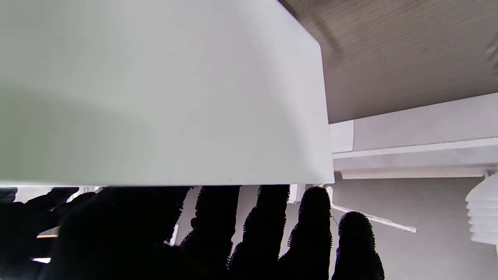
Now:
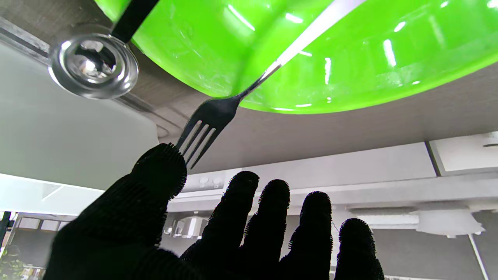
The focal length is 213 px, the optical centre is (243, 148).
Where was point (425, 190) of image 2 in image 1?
out of view
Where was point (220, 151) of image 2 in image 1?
[343, 97]
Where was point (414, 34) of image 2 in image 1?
out of view
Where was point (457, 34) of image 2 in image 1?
out of view
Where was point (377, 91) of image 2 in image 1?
out of view
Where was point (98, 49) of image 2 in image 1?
out of view
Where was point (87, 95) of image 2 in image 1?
out of view
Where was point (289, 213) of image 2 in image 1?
[450, 176]
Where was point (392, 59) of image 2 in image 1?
out of view
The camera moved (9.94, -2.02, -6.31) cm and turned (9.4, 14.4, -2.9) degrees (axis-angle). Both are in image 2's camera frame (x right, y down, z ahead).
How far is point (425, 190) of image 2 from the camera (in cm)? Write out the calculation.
Same point in image 1: out of view, so can't triangulate
Estimated depth ≈ 28.3 cm
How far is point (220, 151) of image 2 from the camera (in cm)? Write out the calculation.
Same point in image 1: (343, 97)
Lens distortion: small
With the camera's turn undone = (343, 97) rotated by (-9.4, -14.4, 2.9) degrees = (283, 139)
Disparity in x = 283 − 220 = 63 px
Pixels from centre = 283 − 243 = 40 px
Depth = (focal length × move right − pixels from centre × move ahead) / disparity = (213 × 9.94 − 40 × (-6.31)) / 63 = (2117.22 − (-252.4)) / 63 = 2369.62 / 63 = 37.6 cm
